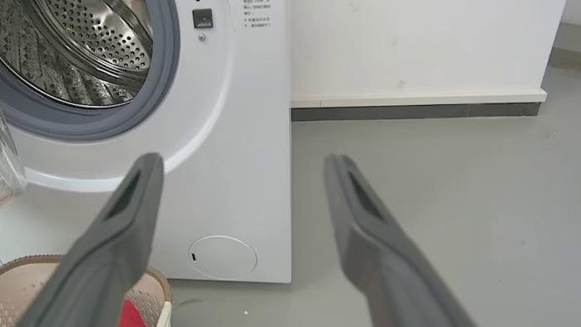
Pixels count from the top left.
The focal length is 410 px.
Q: Which of point (x=310, y=60) and point (x=271, y=146) is at the front, depth-wise?
A: Looks like point (x=271, y=146).
Q: How much distance separates the camera from point (x=416, y=31) in cm?
A: 105.0 cm from the camera.
Q: how far is point (x=366, y=32) from point (x=271, y=146) in real life
Report lengths in cm.
A: Around 63.6 cm, point to point.
